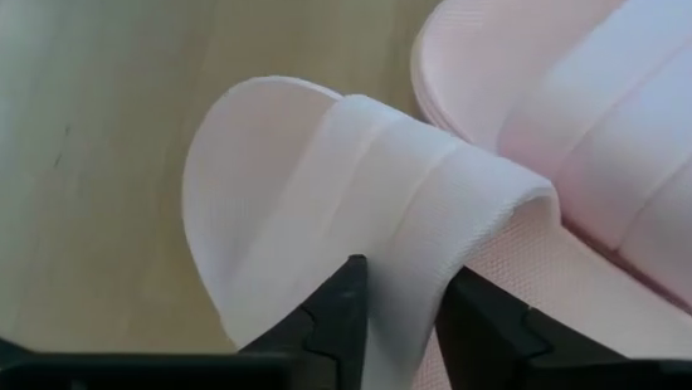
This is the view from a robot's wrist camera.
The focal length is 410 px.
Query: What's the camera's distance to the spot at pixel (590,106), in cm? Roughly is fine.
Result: 13 cm.
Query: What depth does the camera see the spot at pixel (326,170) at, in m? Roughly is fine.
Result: 0.12 m.
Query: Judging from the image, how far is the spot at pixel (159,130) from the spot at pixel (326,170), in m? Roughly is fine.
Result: 0.12 m.
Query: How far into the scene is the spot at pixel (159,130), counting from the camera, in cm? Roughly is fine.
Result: 20 cm.
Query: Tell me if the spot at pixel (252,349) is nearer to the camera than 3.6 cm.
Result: No.
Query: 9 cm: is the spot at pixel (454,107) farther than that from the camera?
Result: Yes.
